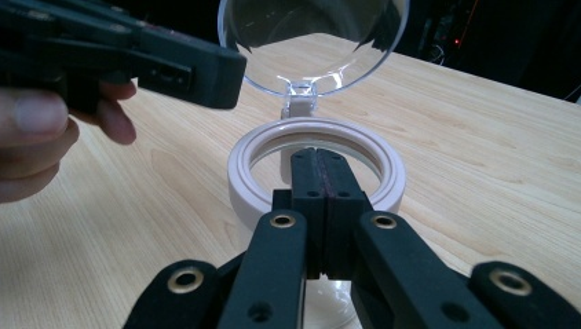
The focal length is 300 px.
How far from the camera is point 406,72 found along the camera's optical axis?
1.537ft

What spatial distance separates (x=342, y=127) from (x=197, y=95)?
7.6cm

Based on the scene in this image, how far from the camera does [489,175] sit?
272 mm

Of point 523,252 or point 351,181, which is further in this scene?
point 523,252

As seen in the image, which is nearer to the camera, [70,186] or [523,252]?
[523,252]

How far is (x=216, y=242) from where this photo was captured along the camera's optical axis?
0.21 m

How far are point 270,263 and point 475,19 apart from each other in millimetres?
1926

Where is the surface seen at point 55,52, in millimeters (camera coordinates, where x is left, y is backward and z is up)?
(74, -94, 35)

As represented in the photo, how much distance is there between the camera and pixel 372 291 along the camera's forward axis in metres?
0.07

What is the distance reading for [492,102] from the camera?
1.276 ft

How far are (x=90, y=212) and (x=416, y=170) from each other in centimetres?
27.9

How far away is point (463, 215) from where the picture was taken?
233mm

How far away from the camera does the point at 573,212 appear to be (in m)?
0.24

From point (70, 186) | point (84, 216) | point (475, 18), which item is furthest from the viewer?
point (475, 18)

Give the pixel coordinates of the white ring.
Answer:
(390, 179)

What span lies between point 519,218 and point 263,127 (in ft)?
0.71

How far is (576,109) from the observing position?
37.8cm

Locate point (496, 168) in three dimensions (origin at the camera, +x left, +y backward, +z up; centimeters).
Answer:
(-19.4, -28.0, -0.4)
